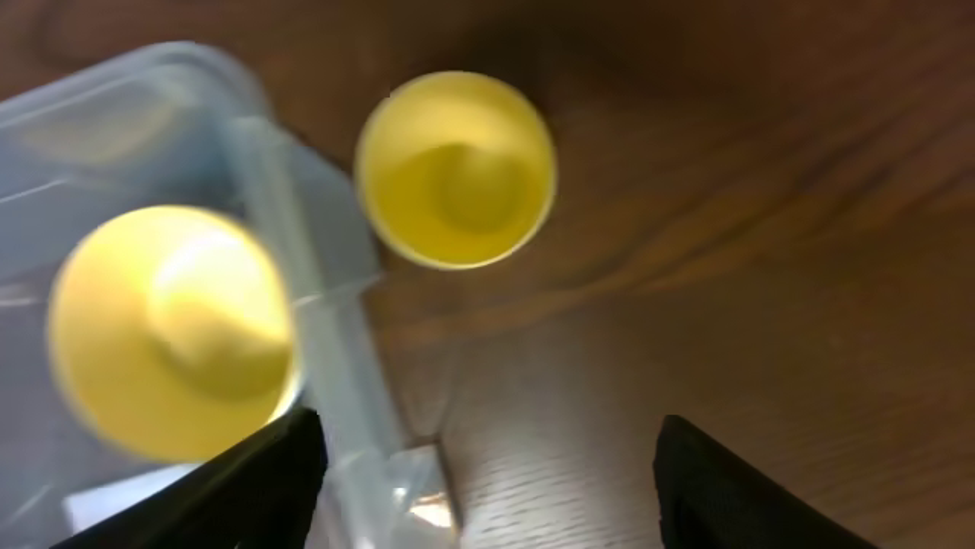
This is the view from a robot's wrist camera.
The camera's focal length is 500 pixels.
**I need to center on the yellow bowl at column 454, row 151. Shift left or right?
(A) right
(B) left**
(B)

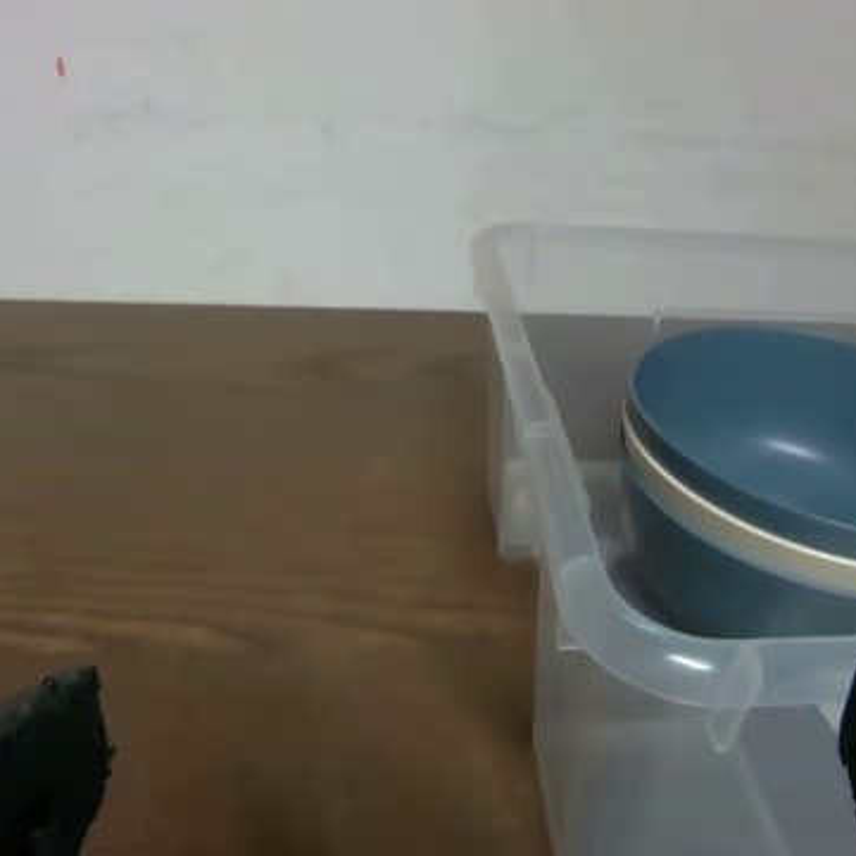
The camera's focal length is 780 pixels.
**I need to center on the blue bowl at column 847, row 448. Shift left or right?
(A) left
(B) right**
(B)

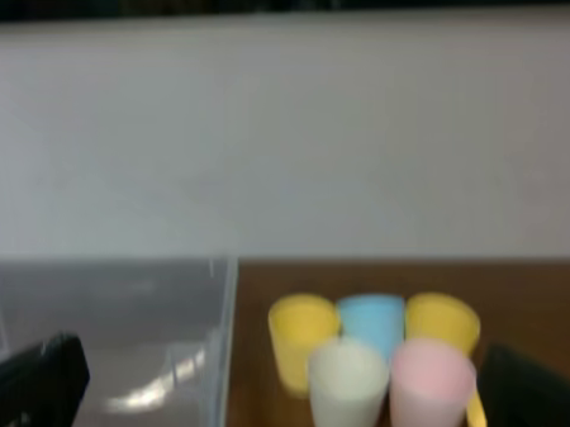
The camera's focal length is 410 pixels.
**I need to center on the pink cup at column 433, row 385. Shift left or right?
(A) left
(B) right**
(B)

